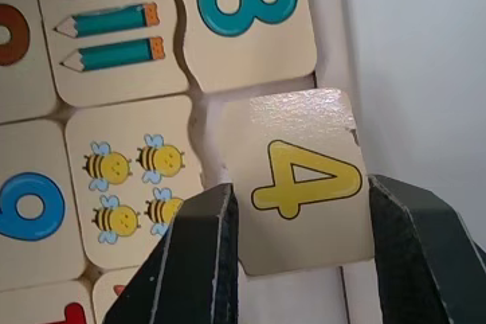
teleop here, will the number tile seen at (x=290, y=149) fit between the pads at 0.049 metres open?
Yes
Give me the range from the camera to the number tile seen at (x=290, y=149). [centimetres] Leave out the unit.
10.0
